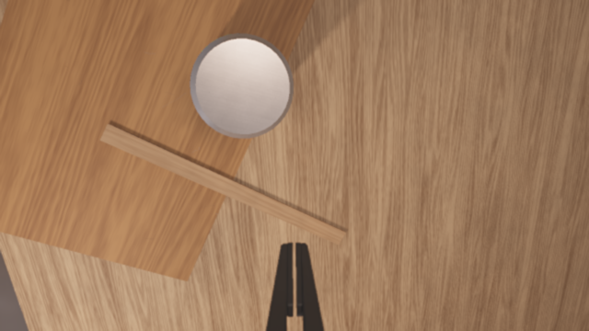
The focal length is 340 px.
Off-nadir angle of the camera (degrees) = 21°
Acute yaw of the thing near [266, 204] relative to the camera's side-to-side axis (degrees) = 30°
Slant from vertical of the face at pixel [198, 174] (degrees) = 90°
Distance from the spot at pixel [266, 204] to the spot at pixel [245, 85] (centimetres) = 18 centimetres
